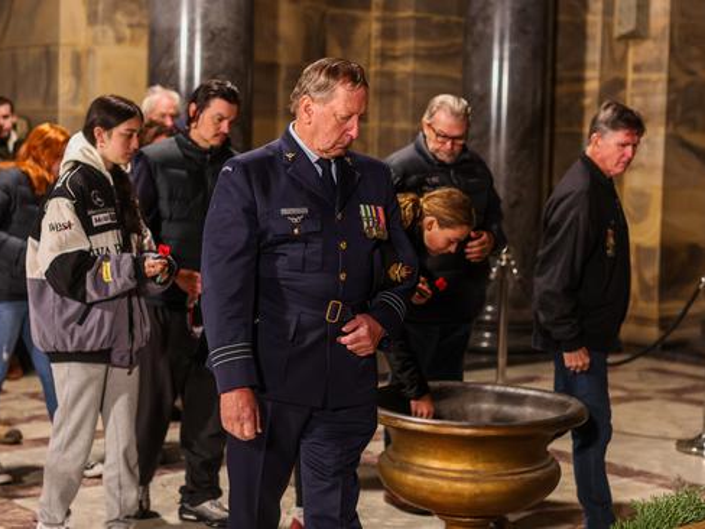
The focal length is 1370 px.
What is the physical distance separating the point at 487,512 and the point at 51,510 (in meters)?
1.53

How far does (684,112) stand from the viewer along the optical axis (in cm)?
1182

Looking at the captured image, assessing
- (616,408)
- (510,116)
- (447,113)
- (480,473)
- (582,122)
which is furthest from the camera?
(582,122)

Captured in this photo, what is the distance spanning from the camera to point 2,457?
683cm

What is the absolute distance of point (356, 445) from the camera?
3900mm

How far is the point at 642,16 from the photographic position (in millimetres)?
11802

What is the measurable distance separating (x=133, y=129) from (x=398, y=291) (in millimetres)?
1435

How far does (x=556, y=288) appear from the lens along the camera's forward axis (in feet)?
16.8

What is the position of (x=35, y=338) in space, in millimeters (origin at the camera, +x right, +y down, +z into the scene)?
(-1127, 264, 4857)

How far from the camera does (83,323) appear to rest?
4759 mm

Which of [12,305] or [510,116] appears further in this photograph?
[510,116]

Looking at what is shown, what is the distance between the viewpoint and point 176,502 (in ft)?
19.8

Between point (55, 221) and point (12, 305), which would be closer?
point (55, 221)

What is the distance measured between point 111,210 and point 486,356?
5939 millimetres

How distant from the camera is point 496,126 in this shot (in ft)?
33.9

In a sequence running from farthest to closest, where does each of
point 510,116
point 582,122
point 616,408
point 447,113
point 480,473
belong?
point 582,122 → point 510,116 → point 616,408 → point 447,113 → point 480,473

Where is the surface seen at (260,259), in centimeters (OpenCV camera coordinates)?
(-25, -1, 380)

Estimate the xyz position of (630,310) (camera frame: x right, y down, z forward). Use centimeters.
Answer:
(246, 40, 1209)

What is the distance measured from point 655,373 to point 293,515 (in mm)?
5338

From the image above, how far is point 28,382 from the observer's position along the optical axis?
910 centimetres

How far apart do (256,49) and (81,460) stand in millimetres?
6459

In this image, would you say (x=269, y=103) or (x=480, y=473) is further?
(x=269, y=103)

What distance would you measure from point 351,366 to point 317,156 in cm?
60
